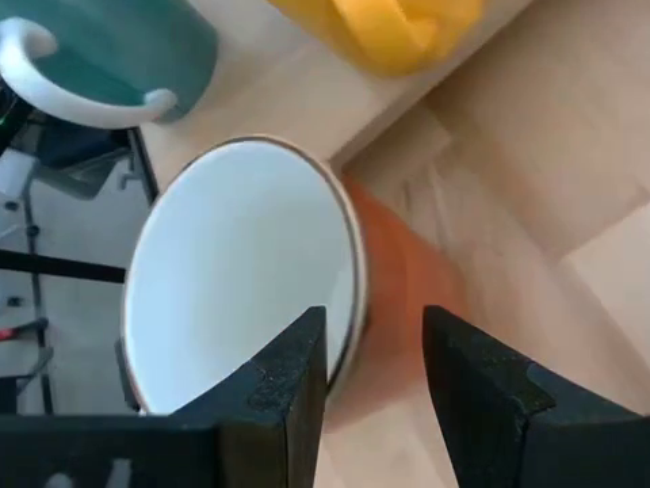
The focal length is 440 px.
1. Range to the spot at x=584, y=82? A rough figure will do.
About 7 inches.
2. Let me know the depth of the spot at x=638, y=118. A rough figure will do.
About 7 inches.
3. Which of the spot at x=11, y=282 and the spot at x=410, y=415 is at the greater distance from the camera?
The spot at x=11, y=282.
